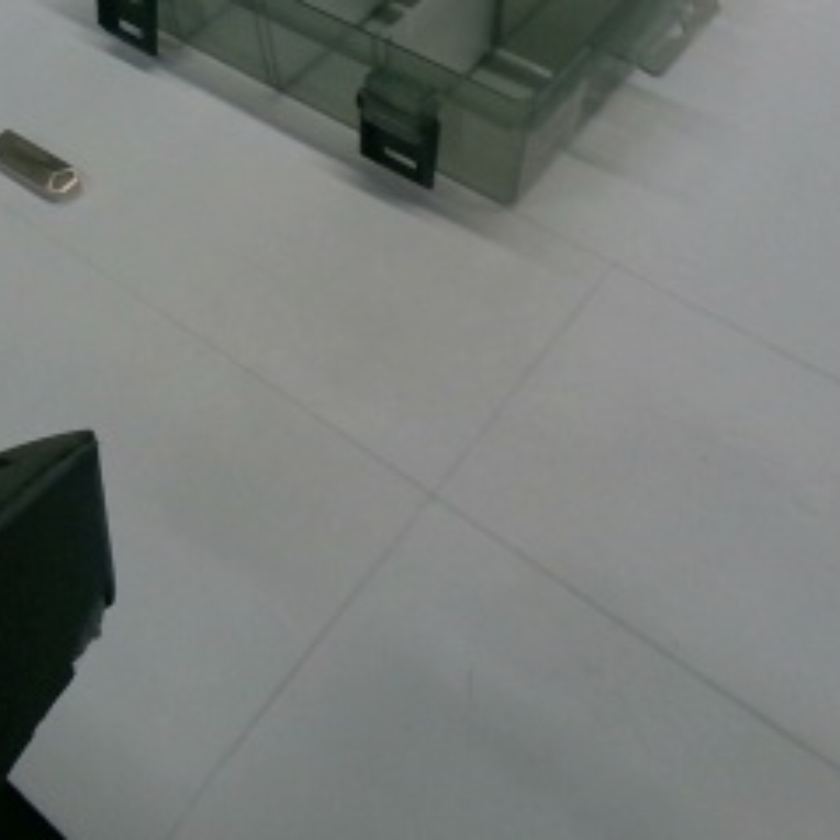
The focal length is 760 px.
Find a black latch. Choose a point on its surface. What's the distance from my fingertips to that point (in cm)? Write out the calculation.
Where the fingertips would meet: at (471, 463), depth ≈ 11.2 cm
Black latch: at (393, 99), depth ≈ 21.8 cm
Ahead = object depth − fingertip depth = 21.8 − 11.2 = 10.6 cm
Right of the fingertips ≈ -1.4 cm
Down from the fingertips ≈ -9.8 cm
Total distance = √(ahead² + right² + down²) = √(10.6² + (-1.4)² + (-9.8)²) = 14.5 cm
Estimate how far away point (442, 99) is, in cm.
21.3
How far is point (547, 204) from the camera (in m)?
0.240
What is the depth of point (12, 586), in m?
0.070
